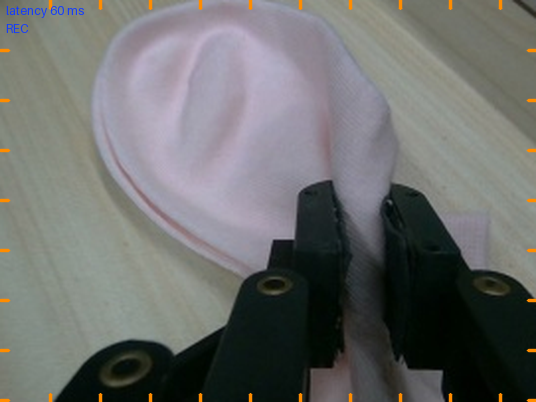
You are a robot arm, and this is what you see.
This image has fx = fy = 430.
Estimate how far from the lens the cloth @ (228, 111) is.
4.8 in
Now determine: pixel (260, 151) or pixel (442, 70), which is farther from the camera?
Pixel (442, 70)
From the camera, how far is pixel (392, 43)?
6.0 in
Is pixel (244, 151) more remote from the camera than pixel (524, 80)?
No
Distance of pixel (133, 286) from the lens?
5.1 in
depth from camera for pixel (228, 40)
5.3 in
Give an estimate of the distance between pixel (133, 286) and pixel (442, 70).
4.8 in
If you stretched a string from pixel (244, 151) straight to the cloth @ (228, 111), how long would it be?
0.6 in
